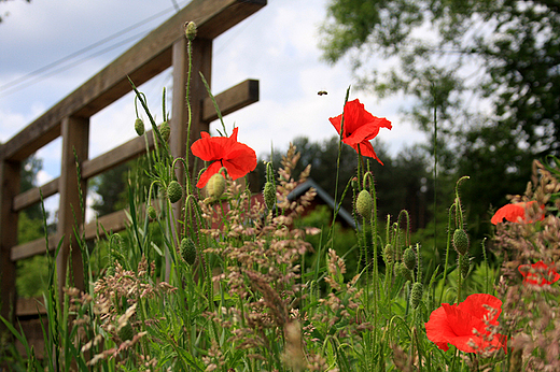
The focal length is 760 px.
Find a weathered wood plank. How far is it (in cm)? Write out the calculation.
Position in the image: (71, 198)
Endpoints: (60, 297), (75, 118)
Size in the image = √((75 − 60)² + (297 − 118)²) = 180 px
True size ≈ 90.0 cm
Depth = focal length × true size / size in the image = 760 × 90.0 / 180 = 380.0 cm
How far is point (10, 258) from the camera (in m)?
4.80
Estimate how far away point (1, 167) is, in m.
4.97
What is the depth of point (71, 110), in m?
3.88
